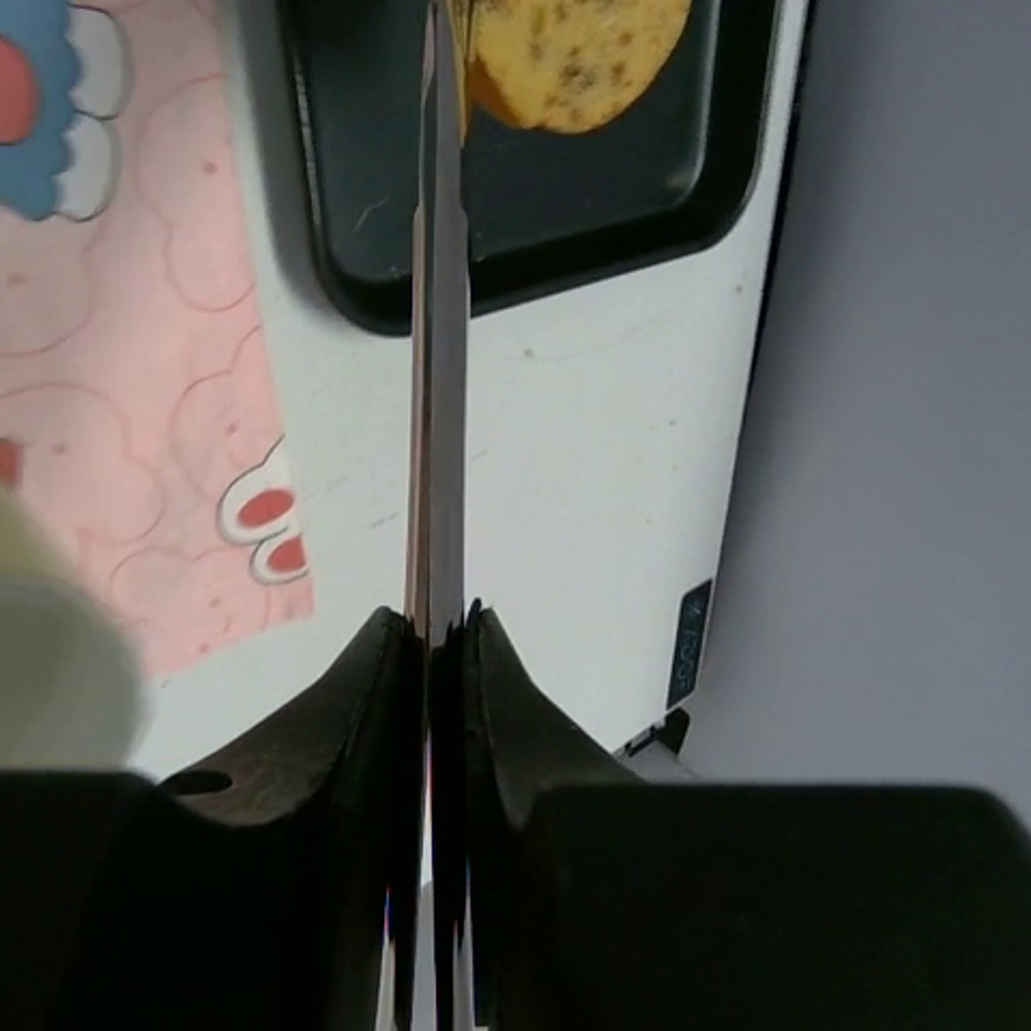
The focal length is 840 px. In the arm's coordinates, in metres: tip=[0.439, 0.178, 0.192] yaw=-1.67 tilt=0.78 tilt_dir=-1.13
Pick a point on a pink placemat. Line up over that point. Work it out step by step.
Pink placemat: at (20, 284)
Spot straight below the gripper: (96, 367)
Error right in the image ≈ -0.016 m
Error up in the image ≈ 0.029 m
Image right, in the arm's axes = (cos(yaw), sin(yaw)) = (cos(-1.67), sin(-1.67)) = (-0.099, -0.995)
Image up, in the arm's axes = (-sin(yaw), cos(yaw)) = (0.995, -0.099)
Move = error right × image right + error up × image up = -0.016 × (-0.099, -0.995) + 0.029 × (0.995, -0.099) = (0.030, 0.013) m
New position = tip + move = (0.439, 0.178) + (0.030, 0.013) = (0.469, 0.191) m
Distance to move = √(0.030² + 0.013²) = 0.033 m
Already lined up (within 0.02 m)? 0.033 ≥ 0.02, so no
